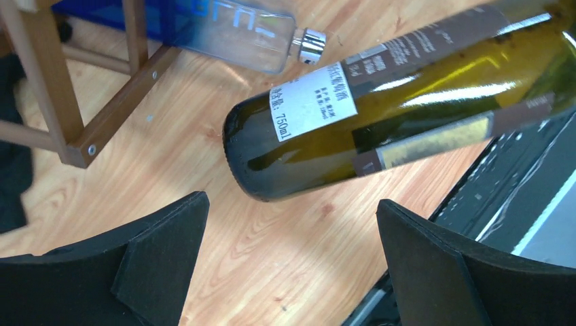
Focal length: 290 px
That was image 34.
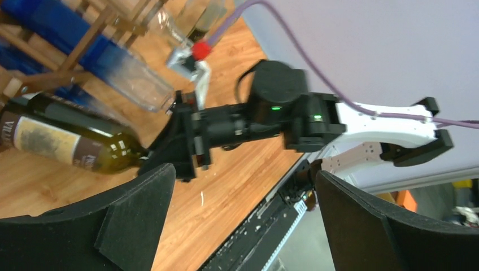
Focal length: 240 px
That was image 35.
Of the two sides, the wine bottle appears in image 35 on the left.
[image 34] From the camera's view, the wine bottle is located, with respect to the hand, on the right.
